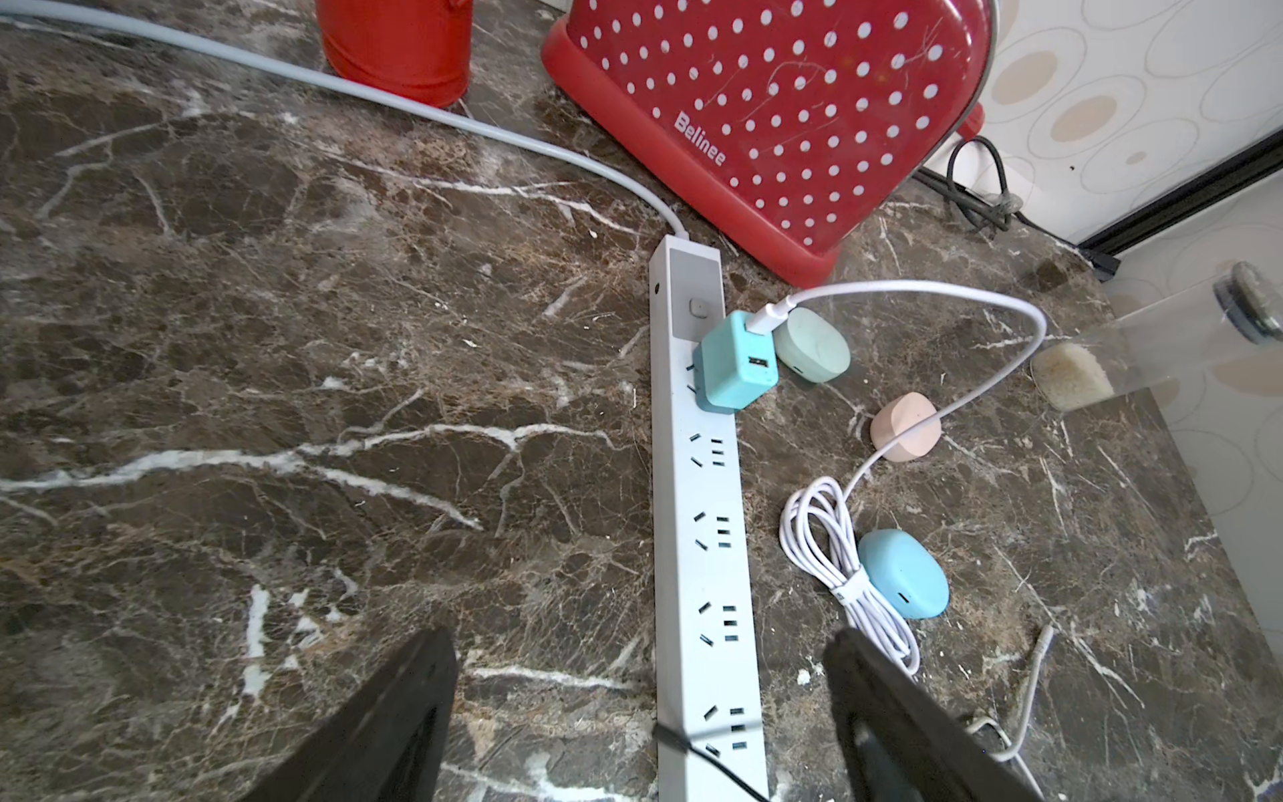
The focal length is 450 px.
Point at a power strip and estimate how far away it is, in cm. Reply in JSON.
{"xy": [705, 644], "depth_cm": 21.8}
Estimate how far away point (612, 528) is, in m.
0.25
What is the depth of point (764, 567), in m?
0.28
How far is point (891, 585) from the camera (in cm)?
28.6
